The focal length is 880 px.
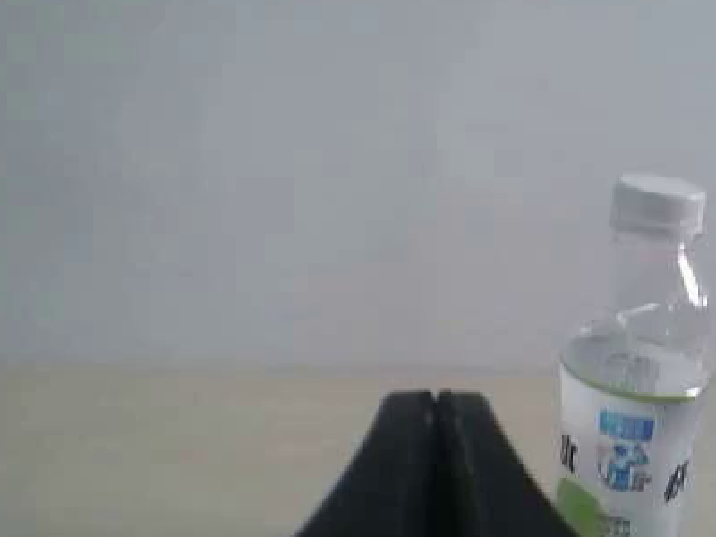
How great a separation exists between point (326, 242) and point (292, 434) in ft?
0.465

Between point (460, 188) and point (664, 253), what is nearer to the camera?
point (664, 253)

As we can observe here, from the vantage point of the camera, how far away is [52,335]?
27.19 inches

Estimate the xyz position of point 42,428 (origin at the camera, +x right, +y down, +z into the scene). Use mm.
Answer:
(-209, 106, 619)

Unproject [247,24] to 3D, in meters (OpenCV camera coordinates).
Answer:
(-0.075, -0.168, 0.609)

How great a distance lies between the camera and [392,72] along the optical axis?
0.619m

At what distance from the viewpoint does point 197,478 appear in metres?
0.565

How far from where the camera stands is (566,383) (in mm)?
397

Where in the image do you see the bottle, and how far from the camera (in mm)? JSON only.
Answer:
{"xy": [632, 450], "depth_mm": 379}

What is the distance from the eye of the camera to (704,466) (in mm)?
584

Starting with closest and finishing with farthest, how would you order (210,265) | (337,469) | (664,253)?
(664,253) < (337,469) < (210,265)

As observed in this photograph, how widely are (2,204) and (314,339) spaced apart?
0.796 feet

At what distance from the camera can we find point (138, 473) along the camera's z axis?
0.569m

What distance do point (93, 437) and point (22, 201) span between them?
7.00 inches

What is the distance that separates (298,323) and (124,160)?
17.4 cm

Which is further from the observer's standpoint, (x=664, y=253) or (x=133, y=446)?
(x=133, y=446)

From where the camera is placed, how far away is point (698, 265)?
2.184 ft

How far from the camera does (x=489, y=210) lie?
2.141 ft
